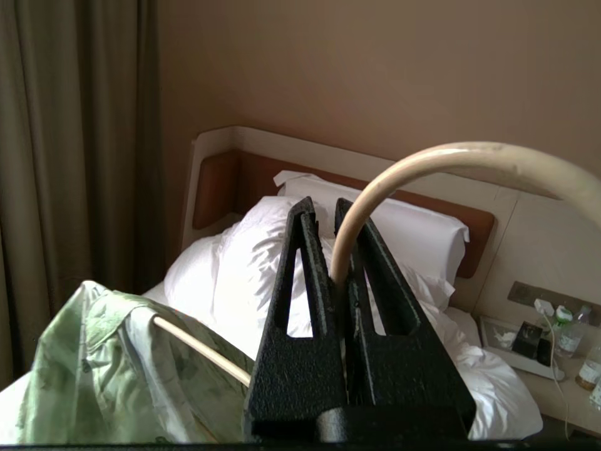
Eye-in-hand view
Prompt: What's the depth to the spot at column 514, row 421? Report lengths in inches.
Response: 41.8 inches

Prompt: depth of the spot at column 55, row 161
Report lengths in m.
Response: 1.681 metres

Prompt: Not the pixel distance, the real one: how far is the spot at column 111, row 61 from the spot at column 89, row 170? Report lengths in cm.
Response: 51.0 centimetres

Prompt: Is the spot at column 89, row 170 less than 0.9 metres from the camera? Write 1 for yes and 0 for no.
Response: 0

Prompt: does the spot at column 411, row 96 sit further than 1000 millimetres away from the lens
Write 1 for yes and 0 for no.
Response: 1

